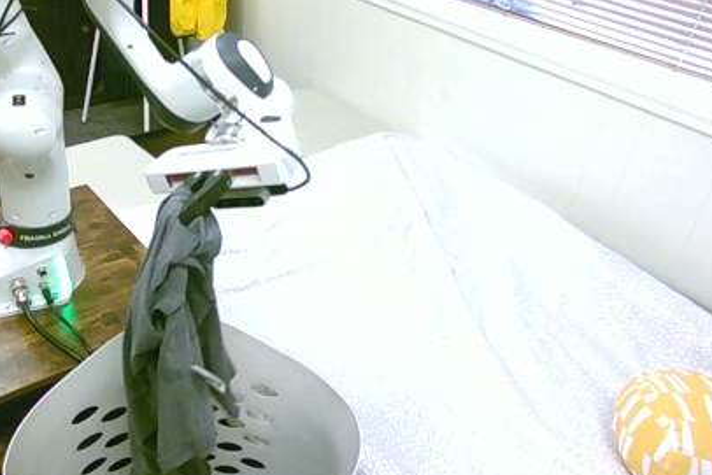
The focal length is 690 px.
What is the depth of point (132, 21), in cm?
98.0
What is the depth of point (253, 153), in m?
0.858
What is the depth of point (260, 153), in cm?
85.2
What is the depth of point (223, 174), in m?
0.852
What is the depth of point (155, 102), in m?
1.007
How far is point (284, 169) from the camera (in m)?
0.846
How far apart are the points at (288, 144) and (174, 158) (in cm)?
16.9
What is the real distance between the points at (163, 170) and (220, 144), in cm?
8.2
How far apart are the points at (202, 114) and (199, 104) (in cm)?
2.3
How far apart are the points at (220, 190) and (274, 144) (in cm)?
8.9
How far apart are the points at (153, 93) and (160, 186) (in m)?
0.163
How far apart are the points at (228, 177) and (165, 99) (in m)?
0.208
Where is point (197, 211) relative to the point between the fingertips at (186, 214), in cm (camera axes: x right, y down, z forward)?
1.1, -0.4, 0.7
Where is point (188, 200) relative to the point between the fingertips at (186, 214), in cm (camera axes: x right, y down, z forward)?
0.1, -1.6, 0.6
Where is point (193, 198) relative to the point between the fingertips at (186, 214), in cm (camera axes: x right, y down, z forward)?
0.7, -1.8, 0.6
